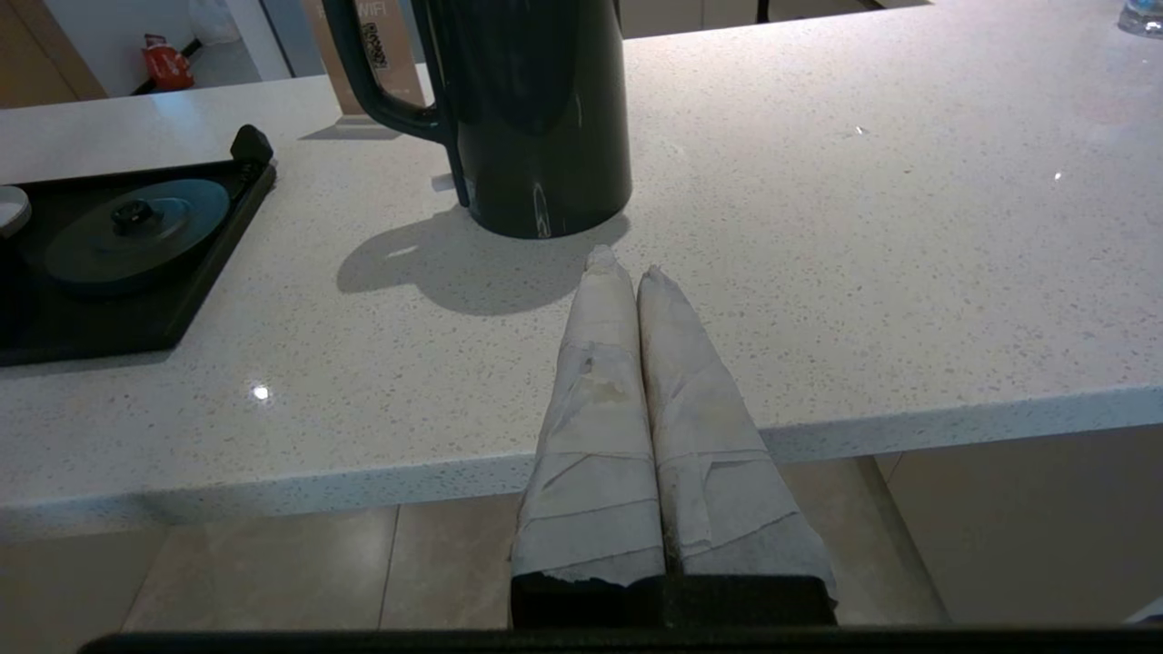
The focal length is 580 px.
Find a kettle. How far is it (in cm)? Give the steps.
Location: (536, 109)
Edges: (373, 119), (627, 119)
Apparent size = 627 - 373 = 254 px
Actual size ≈ 18.1 cm
Depth = focal length * actual size / apparent size = 580 * 18.1 / 254 = 41.3 cm
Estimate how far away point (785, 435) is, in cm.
31.9
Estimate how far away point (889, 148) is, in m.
0.495
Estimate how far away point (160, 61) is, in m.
2.727
